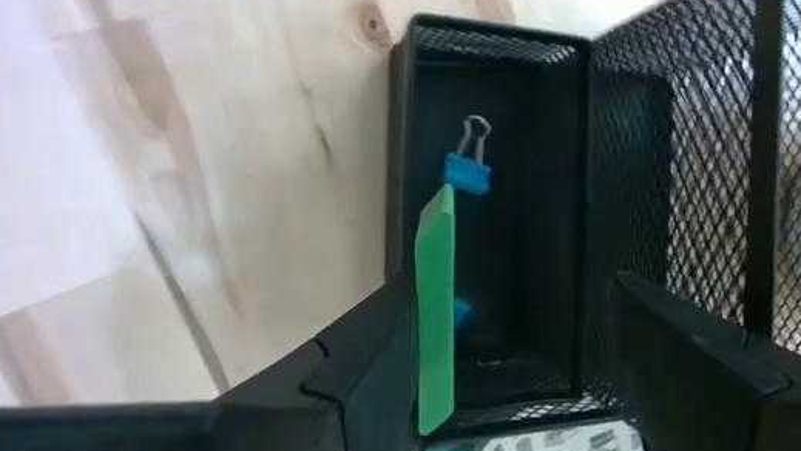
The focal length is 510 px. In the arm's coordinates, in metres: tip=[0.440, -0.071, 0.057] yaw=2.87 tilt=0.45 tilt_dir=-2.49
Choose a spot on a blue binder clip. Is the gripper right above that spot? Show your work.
Blue binder clip: pixel (462, 170)
Spot straight below the gripper: (458, 260)
Gap right in the image ≈ -0.001 m
Gap up in the image ≈ 0.030 m
Image right, in the arm's axes = (cos(yaw), sin(yaw)) = (cos(2.87), sin(2.87)) = (-0.963, 0.268)
Image up, in the arm's axes = (-sin(yaw), cos(yaw)) = (-0.268, -0.963)
Move = gap right · image right + gap up · image up = -0.001 · (-0.963, 0.268) + 0.030 · (-0.268, -0.963) = (-0.007, -0.029) m
Goal = tip + move = (0.440, -0.071) + (-0.007, -0.029) = (0.433, -0.100) m
Distance to move = √((-0.007)² + (-0.029)²) = 0.030 m
Lined up (within 0.02 m)? 0.030 ≥ 0.02, so no
